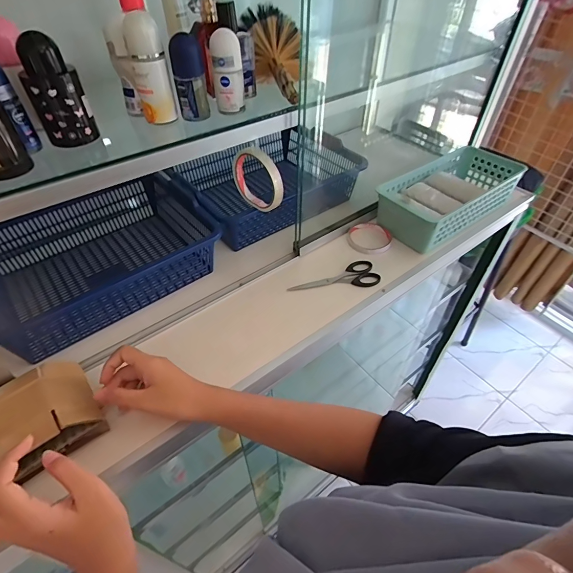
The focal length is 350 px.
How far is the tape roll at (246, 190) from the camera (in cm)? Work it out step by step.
Edge pixels: (241, 150), (274, 209)
Actual size ≈ 9.6 cm
Size in the image = √((274 - 241)² + (209 - 150)²) = 68 px
Distance from the camera = focal length × actual size / size in the image = 350 × 9.6 / 68 = 49.4 cm
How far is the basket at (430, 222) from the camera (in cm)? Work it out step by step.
Edge pixels: (394, 238), (517, 162)
Actual size ≈ 29.3 cm
Size in the image = √((517 - 394)² + (238 - 162)²) = 145 px
Distance from the camera = focal length × actual size / size in the image = 350 × 29.3 / 145 = 70.7 cm
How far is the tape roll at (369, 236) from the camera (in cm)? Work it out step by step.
Edge pixels: (347, 238), (392, 238)
Actual size ≈ 8.5 cm
Size in the image = 392 - 347 = 45 px
Distance from the camera = focal length × actual size / size in the image = 350 × 8.5 / 45 = 66.1 cm
